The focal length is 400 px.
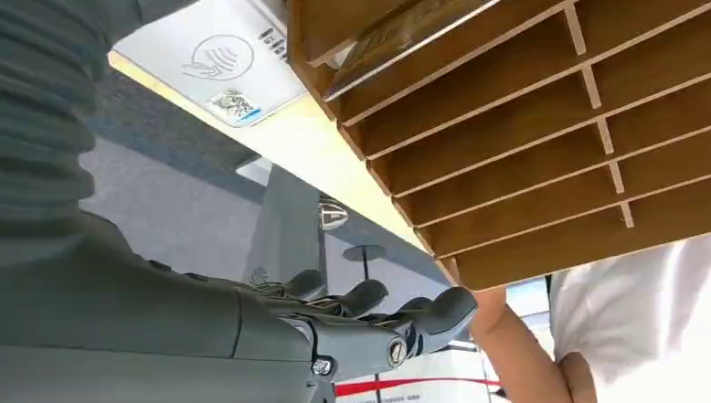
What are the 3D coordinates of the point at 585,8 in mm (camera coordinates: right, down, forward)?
(93, -78, 160)

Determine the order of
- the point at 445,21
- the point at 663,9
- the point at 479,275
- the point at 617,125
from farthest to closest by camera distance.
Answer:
the point at 479,275 → the point at 617,125 → the point at 663,9 → the point at 445,21

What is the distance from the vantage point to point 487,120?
195mm

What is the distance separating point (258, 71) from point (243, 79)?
0.011 meters

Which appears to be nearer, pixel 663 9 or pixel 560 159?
pixel 663 9

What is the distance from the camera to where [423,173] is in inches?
8.03

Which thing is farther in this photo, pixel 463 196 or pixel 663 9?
pixel 463 196

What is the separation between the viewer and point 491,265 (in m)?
0.240

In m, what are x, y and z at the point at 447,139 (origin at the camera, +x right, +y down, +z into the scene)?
(0.047, -0.032, 0.204)

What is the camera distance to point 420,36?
0.106 meters

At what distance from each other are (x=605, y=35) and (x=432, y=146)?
86mm

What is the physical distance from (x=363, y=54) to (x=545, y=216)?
137 millimetres

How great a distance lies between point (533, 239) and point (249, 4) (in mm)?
198

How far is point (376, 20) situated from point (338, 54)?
0.031m

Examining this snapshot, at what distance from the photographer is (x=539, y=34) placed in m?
0.168

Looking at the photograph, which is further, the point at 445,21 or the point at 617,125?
the point at 617,125

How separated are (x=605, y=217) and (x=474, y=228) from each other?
70 millimetres

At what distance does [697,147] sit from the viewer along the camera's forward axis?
18.4cm

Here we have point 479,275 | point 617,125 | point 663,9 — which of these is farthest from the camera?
point 479,275

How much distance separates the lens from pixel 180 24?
19.1cm

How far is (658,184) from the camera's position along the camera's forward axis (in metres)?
0.187

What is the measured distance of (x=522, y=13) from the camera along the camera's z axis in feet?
0.490

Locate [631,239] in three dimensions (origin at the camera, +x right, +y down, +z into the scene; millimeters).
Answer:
(145, 20, 205)
